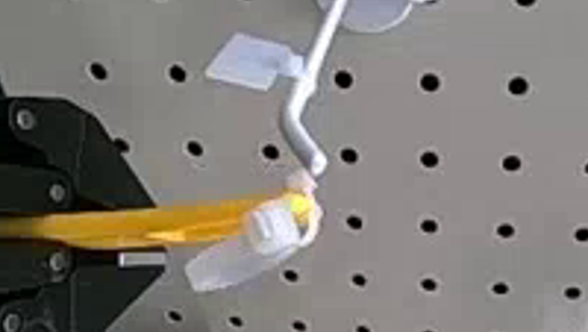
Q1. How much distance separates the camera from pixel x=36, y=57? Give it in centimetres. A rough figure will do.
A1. The depth is 25 cm.

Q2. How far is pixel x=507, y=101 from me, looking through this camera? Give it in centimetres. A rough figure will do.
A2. The camera is 20 cm from pixel x=507, y=101.

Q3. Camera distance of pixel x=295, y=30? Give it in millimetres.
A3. 214 mm from the camera.

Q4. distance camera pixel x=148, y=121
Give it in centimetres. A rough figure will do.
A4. Its depth is about 25 cm.

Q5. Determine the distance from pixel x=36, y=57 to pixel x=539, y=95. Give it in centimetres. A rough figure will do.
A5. It's about 17 cm.

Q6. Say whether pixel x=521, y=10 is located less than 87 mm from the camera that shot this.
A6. Nope.

